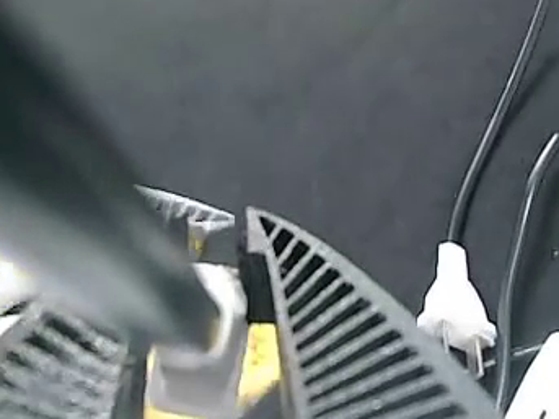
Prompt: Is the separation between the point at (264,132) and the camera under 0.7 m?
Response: yes

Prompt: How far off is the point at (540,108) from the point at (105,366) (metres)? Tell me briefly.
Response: Estimated: 0.27 m.

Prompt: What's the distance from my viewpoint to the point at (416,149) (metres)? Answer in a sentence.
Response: It's roughly 0.33 m from the lens.

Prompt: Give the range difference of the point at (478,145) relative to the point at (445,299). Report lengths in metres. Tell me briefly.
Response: 0.05 m farther.

